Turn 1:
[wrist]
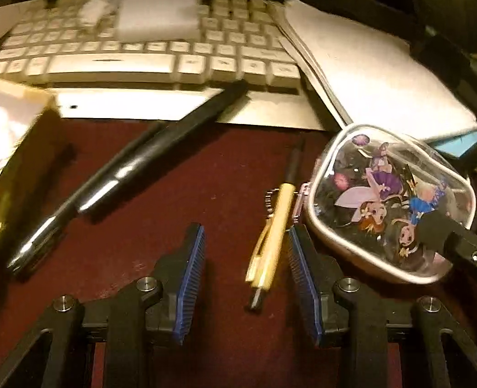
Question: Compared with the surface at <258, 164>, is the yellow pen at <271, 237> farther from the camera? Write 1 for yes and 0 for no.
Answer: 0

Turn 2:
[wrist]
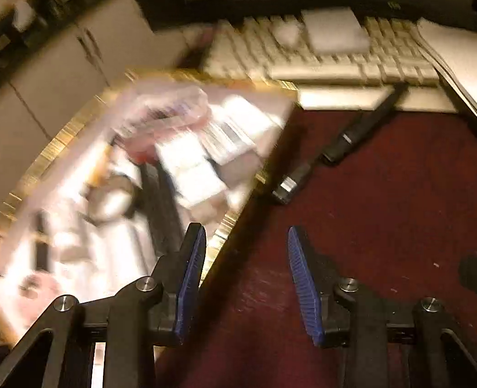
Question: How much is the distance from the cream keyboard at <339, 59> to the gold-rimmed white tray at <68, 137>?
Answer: about 320 mm

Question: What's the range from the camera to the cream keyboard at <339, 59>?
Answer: about 278 mm

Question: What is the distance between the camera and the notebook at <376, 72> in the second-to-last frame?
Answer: about 204 mm

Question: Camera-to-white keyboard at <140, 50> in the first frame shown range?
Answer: about 189 mm

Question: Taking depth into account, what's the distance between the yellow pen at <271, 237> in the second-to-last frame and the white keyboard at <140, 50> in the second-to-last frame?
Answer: about 168 mm

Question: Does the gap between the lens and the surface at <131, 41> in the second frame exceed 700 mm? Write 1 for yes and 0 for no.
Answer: 1

